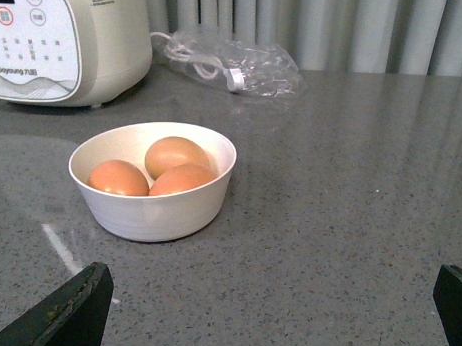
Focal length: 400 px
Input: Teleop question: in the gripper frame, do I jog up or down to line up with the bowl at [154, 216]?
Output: Down.
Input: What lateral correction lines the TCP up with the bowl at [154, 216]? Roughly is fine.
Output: Left: 0.06 m.
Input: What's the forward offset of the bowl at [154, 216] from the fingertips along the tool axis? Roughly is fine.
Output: 0.13 m.
